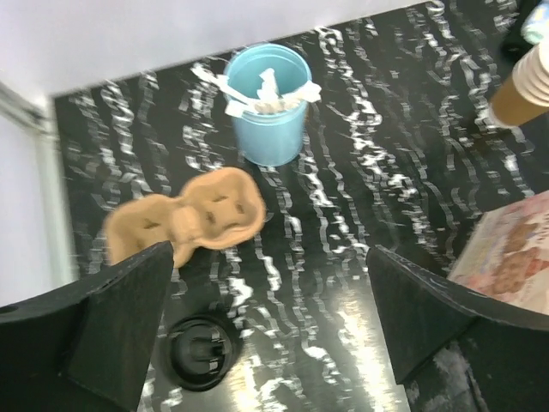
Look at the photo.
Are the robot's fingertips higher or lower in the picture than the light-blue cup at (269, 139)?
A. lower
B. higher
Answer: A
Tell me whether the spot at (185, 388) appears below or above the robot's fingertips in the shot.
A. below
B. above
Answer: A
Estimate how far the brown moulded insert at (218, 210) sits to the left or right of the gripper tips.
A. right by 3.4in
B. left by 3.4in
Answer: B
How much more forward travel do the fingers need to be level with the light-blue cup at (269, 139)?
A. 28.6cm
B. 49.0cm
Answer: A
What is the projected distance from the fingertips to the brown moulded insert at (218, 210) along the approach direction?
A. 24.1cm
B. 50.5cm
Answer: A
